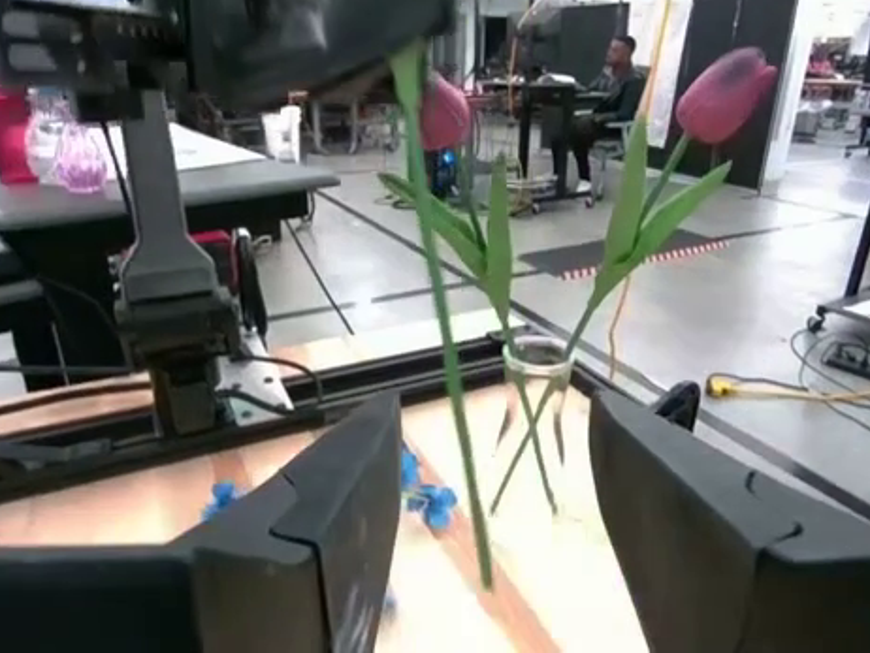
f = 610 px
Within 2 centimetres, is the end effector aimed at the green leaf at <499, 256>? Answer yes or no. no
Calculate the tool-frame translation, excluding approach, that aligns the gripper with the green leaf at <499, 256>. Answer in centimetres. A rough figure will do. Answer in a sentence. To line the gripper up with the green leaf at <499, 256> in its own frame, it should move 2 centimetres right and 3 centimetres down.
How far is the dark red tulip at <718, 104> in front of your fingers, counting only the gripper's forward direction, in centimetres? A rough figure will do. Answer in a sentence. The axial distance from the jaws to the dark red tulip at <718, 104> is 21 centimetres.
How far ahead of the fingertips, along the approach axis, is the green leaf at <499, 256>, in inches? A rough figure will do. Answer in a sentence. Only counting the approach direction, the green leaf at <499, 256> is forward of the fingertip plane by 9 inches.
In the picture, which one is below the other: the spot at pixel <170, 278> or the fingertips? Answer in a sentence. In the picture, the fingertips are below the spot at pixel <170, 278>.
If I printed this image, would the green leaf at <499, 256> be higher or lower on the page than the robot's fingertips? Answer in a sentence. In the image, the green leaf at <499, 256> appears higher than the robot's fingertips.
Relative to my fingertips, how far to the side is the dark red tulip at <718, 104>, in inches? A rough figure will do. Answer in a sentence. To line the gripper up with the dark red tulip at <718, 104>, it needs to move 5 inches right.
